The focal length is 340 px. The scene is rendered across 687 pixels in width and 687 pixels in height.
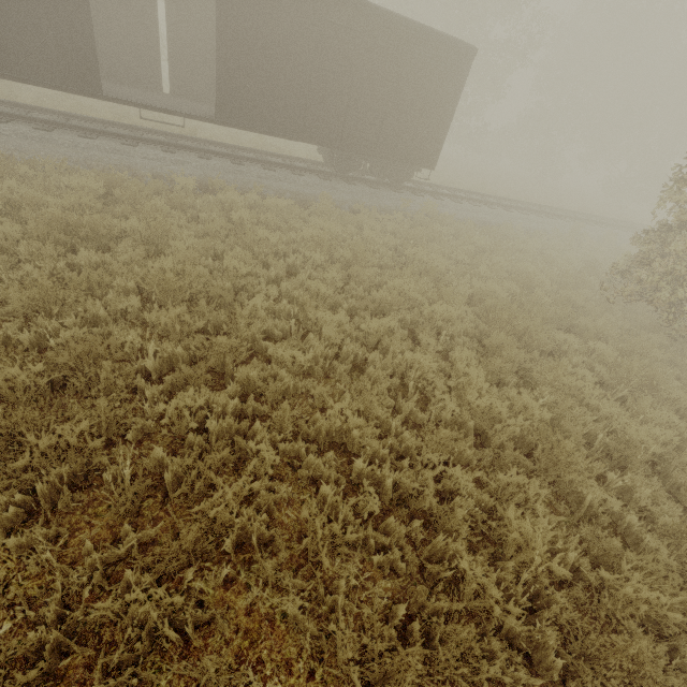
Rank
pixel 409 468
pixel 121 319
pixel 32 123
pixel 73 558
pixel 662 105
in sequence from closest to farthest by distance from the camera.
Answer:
pixel 73 558 < pixel 409 468 < pixel 121 319 < pixel 32 123 < pixel 662 105

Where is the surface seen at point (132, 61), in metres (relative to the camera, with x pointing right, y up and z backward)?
(-6.85, 9.15, -11.16)

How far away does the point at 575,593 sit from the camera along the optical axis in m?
3.28

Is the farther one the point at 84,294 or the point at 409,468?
the point at 84,294

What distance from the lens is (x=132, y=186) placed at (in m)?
7.81

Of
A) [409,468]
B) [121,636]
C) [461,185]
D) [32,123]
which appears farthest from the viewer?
[461,185]

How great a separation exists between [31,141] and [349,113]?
29.2 feet

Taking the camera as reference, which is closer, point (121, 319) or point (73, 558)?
point (73, 558)

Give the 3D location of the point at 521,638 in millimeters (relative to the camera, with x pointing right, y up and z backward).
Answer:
(1546, -2563, -2988)

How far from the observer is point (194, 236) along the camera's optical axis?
25.7 feet

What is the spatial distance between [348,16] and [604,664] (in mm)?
13720

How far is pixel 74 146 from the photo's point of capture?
372 inches

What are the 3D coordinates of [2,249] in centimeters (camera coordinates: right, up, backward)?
(-560, 154, -564)

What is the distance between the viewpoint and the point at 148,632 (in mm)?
2443

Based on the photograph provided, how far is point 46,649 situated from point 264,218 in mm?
8563

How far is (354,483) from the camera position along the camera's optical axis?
13.1 ft

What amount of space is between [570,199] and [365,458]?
3499cm

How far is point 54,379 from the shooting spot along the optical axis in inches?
156

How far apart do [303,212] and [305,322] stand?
5994mm

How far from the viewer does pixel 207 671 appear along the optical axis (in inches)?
92.0

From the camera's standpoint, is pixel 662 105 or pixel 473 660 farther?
pixel 662 105

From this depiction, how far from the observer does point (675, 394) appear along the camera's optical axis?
254 inches

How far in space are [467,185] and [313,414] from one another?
71.0 feet
